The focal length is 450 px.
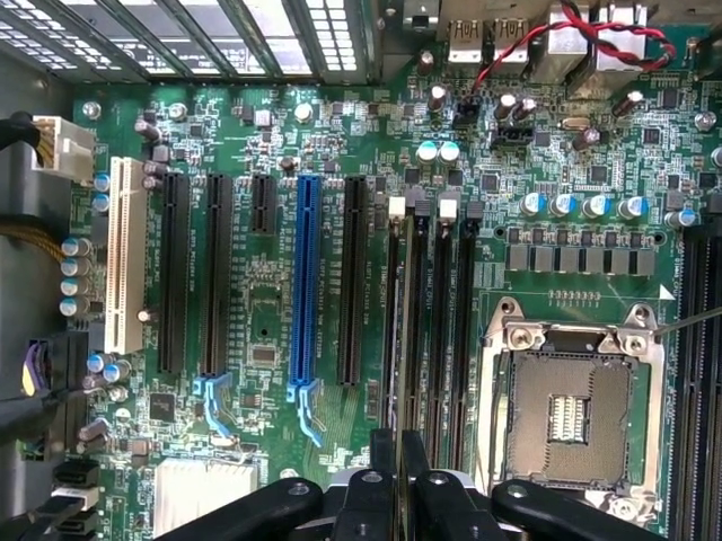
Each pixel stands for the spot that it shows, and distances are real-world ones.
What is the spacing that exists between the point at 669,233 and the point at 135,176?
0.232 metres

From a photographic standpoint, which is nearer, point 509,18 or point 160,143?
point 509,18

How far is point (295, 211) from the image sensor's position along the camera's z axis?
0.200 meters

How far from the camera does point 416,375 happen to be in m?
0.195

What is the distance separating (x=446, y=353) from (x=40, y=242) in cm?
18.7

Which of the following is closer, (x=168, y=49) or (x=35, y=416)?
(x=35, y=416)

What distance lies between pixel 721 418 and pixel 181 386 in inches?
9.27

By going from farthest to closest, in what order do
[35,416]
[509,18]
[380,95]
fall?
[380,95]
[509,18]
[35,416]

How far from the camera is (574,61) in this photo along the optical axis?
168 mm

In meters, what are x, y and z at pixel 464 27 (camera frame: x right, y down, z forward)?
(0.042, -0.100, 0.177)

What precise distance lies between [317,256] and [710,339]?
171 millimetres

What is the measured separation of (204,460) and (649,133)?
0.245m

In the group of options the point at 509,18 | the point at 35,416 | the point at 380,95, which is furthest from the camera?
the point at 380,95

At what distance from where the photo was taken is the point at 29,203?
0.196 metres

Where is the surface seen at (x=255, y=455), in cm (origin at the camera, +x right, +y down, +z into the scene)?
(-4.8, 8.3, 20.3)

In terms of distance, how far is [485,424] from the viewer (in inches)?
7.63

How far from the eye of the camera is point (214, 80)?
0.201 metres

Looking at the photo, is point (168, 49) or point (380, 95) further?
point (380, 95)

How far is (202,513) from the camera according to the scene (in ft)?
0.646

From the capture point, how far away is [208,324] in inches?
7.72

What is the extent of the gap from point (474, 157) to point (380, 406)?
118 millimetres

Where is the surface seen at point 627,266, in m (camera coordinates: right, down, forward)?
(0.112, -0.004, 0.184)

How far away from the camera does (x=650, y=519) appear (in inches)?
7.32
